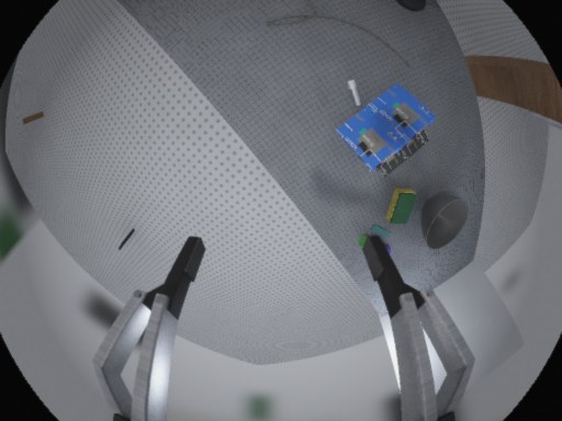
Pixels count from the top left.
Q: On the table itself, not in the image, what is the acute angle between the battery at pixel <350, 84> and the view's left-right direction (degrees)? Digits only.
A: 67
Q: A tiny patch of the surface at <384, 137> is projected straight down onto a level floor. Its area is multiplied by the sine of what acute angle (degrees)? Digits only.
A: 43
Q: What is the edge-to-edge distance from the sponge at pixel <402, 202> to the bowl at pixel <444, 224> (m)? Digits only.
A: 0.040
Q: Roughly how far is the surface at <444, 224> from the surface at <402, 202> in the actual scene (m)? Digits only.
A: 0.210
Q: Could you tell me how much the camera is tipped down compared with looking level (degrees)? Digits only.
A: 57
